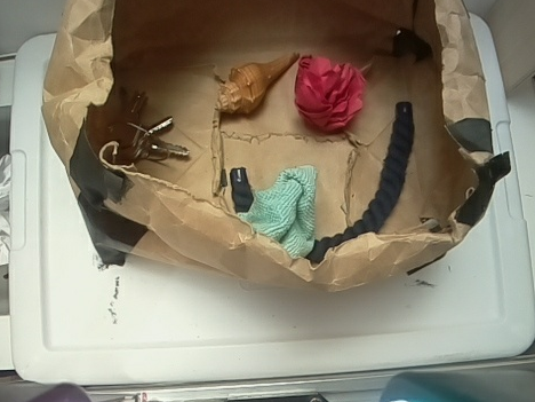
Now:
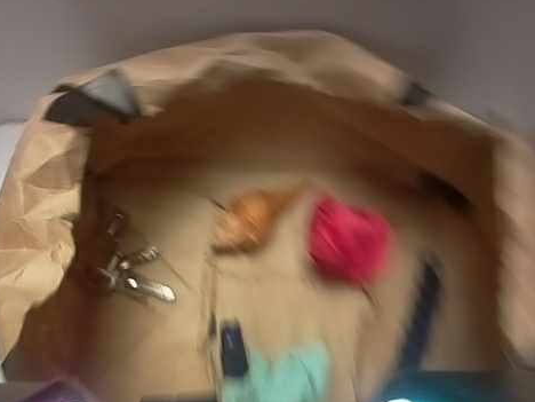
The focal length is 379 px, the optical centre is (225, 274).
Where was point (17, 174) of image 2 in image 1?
[66, 30]
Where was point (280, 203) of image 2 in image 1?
[272, 74]
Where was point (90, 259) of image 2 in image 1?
[118, 134]
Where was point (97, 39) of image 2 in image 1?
out of view
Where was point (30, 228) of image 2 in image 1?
[79, 68]
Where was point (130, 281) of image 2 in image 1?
[153, 146]
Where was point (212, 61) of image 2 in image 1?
out of view
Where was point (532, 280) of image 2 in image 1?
[460, 70]
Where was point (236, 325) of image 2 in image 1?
[241, 168]
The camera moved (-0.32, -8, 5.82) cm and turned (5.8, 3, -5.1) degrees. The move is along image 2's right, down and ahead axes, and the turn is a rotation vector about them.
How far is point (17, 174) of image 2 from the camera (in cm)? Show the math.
In image 1: (66, 30)
Lens distortion: too large to triangulate
Estimated depth ≈ 14.5 cm
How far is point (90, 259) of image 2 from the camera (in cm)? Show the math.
In image 1: (118, 134)
Lens distortion: small
With the camera's turn undone = (118, 134) rotated by (-5.8, -3, 5.1) degrees = (111, 165)
Parallax in y = 165 - 259 = -94 px
Pixels from centre = 165 - 274 = -109 px
Depth = (focal length · move down - pixels from centre · move ahead) / parallax = (379 · (-8) - (-109) · 5.82) / (-94) = (-3032 - (-634.38)) / (-94) = -2397.62 / (-94) = 25.5 cm
